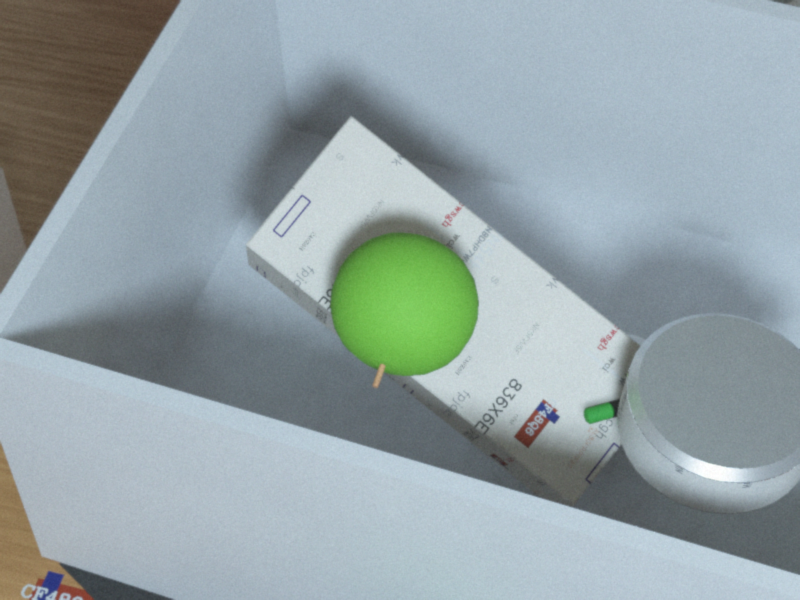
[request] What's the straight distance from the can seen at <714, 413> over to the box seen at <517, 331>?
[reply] Straight line: 10.1 cm.
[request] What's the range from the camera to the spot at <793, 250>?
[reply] I'd say 103.7 cm.
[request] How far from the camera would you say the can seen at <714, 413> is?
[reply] It's roughly 83.5 cm from the lens.
